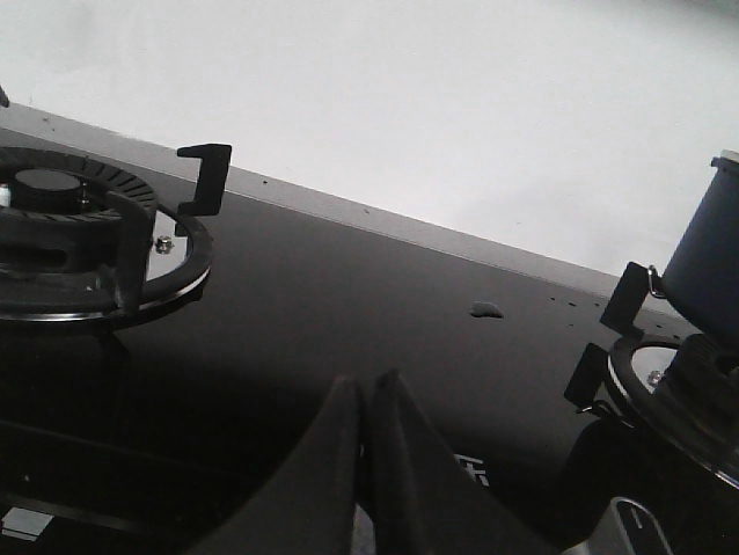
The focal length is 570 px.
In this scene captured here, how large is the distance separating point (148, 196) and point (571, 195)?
1.349 ft

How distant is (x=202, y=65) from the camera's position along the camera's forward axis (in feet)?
1.702

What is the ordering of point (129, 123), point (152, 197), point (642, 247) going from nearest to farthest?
point (152, 197) < point (129, 123) < point (642, 247)

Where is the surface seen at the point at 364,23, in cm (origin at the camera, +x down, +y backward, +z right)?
(-22.7, -50.4, -0.5)

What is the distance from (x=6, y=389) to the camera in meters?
0.213

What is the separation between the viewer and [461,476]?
0.261 ft

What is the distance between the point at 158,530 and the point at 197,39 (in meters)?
0.449

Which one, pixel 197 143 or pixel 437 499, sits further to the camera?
pixel 197 143

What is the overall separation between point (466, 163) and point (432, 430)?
0.491m

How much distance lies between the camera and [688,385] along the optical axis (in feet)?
1.111

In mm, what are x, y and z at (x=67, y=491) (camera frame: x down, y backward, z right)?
(67, -183, -94)

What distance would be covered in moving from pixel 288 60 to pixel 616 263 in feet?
1.273

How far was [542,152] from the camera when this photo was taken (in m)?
0.553

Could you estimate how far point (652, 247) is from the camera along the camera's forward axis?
1.944ft

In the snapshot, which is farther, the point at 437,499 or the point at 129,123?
the point at 129,123

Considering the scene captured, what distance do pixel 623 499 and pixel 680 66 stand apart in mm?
471

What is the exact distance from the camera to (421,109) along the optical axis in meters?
0.535

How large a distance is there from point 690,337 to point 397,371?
197mm

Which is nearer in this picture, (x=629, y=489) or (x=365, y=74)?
(x=629, y=489)

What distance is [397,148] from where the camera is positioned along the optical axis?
1.804ft

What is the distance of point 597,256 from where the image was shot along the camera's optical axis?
59.7 cm

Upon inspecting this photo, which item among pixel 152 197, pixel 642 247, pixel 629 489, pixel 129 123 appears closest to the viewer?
pixel 629 489

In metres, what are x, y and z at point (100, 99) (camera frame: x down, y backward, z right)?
(-0.167, -0.533, -0.252)
